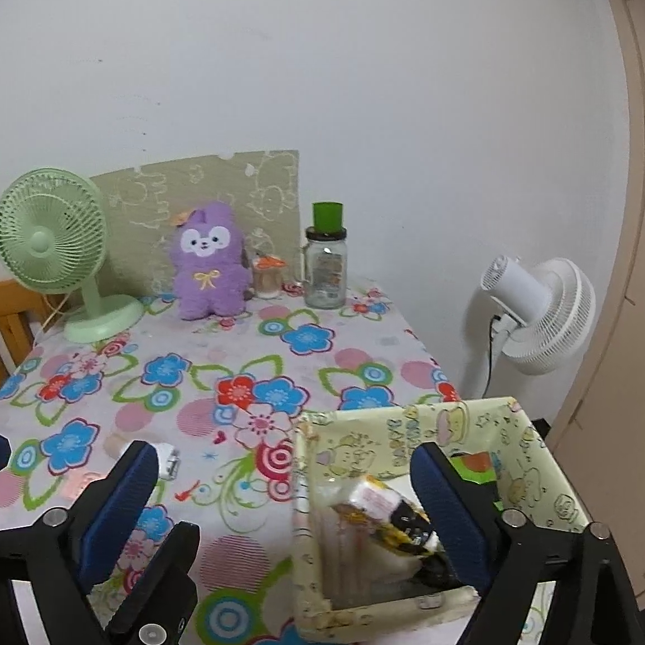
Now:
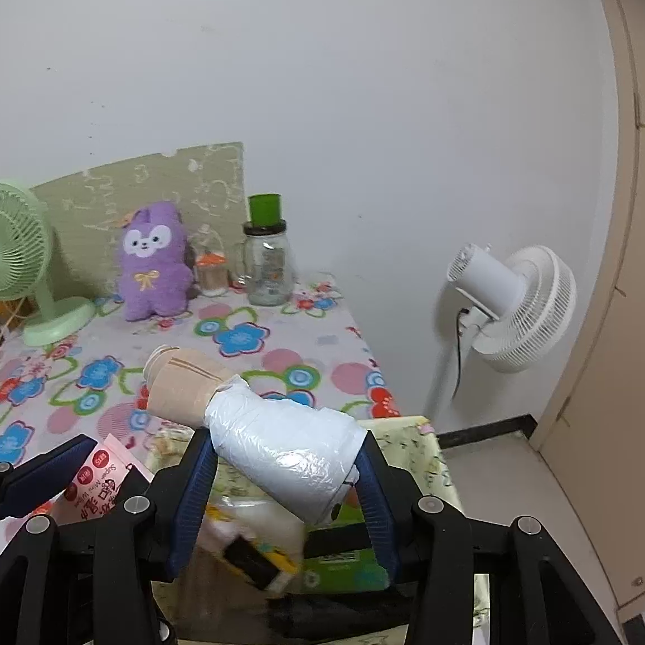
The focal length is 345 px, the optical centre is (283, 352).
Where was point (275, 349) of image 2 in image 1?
[344, 348]
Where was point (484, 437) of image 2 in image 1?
hidden
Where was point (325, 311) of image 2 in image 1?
[380, 315]
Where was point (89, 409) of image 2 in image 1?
[163, 405]
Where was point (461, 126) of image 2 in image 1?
[494, 146]
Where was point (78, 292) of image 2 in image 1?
[123, 290]
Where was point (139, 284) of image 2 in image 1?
[198, 283]
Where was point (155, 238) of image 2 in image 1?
[215, 238]
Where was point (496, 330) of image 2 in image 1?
[523, 335]
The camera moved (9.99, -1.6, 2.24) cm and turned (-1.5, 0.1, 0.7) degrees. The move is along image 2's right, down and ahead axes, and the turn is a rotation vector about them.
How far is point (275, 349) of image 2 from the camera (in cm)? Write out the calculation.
Same point in image 1: (344, 348)
Lens distortion: small
With the camera's turn undone = (344, 348) rotated by (1.5, -0.1, -0.7) degrees = (343, 338)
Disparity in x = 343 − 275 = 68 px
Pixels from centre = 343 − 283 = 60 px
Depth = (focal length × move right − pixels from centre × move ahead) ÷ disparity = (345 × 9.99 − 60 × 2.24) ÷ 68 = (3446.55 − 134.4) ÷ 68 = 3312.15 ÷ 68 = 48.7 cm
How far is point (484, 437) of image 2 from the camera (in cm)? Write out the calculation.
Same point in image 1: hidden, so can't triangulate
Depth by eye ≈ 115.2 cm
